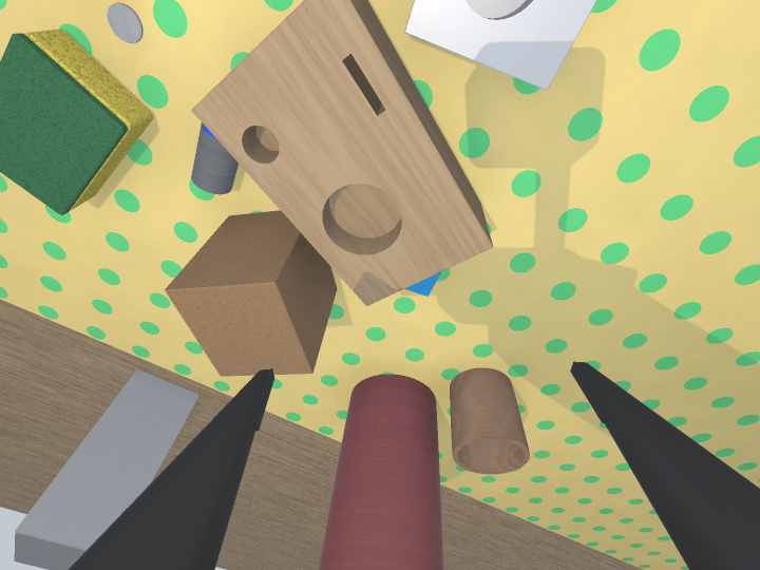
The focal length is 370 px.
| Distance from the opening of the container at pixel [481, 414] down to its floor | 6.8 centimeters |
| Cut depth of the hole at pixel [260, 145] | 2.0 centimeters |
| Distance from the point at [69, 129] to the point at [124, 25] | 6.7 centimeters |
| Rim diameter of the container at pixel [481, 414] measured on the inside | 5.7 centimeters |
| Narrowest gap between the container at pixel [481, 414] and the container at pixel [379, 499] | 1.5 centimeters |
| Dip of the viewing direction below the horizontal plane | 51 degrees |
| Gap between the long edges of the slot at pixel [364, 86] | 0.5 centimeters |
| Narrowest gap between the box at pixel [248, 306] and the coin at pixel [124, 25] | 11.4 centimeters |
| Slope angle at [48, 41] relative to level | 89 degrees |
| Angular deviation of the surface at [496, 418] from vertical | 1 degree |
